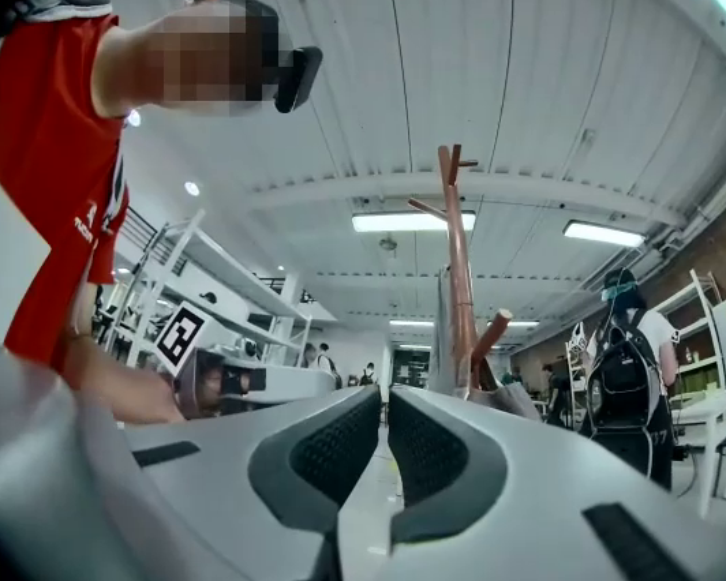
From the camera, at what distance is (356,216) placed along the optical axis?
1801mm

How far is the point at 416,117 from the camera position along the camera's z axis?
3.922 ft

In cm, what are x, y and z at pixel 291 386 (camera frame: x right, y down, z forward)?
(-6.3, 8.4, 17.0)

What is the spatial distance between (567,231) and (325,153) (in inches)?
92.61

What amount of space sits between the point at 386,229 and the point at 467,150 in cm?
98.6

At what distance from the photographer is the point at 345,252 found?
291.7 cm

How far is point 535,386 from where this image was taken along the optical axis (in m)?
4.11

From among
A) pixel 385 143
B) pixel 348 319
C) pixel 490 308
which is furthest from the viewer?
pixel 348 319

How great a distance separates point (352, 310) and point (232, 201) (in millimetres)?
3266

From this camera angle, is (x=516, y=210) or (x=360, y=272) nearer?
(x=516, y=210)

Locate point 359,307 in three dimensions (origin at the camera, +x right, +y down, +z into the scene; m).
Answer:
(-0.079, 0.382, 4.598)

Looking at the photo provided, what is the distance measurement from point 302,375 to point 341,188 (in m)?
1.92

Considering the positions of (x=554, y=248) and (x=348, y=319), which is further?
(x=348, y=319)

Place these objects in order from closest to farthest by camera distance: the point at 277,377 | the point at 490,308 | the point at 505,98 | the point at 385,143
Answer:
the point at 277,377, the point at 505,98, the point at 385,143, the point at 490,308

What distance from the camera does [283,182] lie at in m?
1.98

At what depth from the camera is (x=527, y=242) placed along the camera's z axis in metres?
2.04

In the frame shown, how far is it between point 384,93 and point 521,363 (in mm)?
6589

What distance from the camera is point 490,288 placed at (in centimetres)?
314.9

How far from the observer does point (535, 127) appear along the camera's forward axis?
95.3cm

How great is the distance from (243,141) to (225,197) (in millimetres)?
961

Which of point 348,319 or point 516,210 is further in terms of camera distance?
point 348,319

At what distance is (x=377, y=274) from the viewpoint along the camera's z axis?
130.08 inches

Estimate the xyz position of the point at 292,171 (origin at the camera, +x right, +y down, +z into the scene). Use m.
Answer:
(-0.721, -1.167, 1.831)
